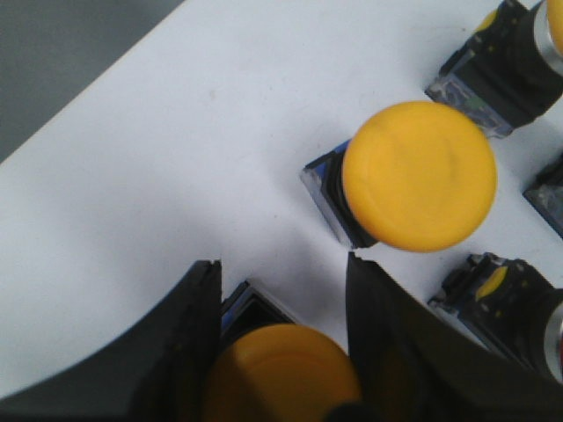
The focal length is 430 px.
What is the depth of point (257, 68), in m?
0.178
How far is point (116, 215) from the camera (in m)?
0.167
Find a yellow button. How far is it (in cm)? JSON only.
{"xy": [419, 170], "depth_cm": 10.5}
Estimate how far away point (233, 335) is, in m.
0.148
